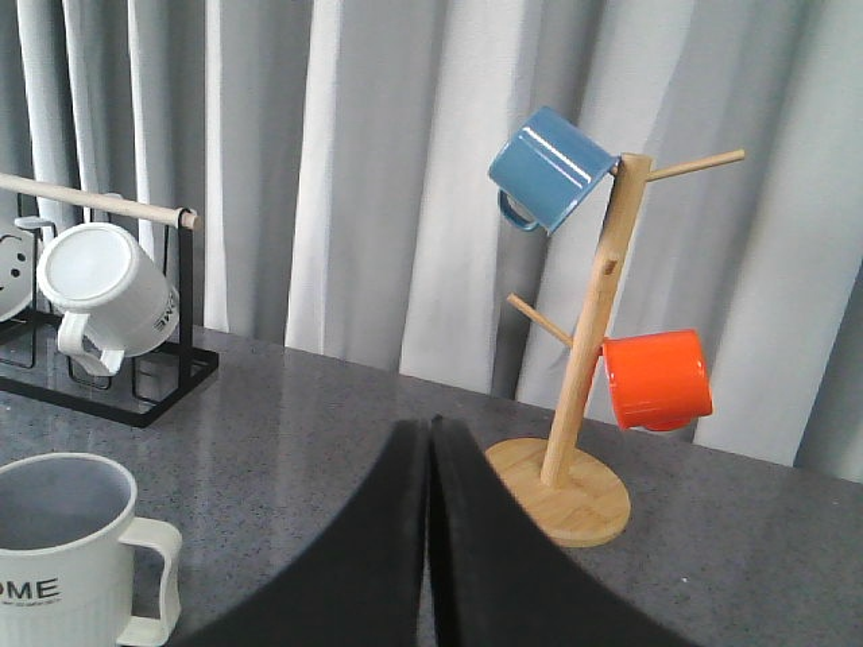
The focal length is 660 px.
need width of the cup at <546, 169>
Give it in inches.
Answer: 3.4 inches
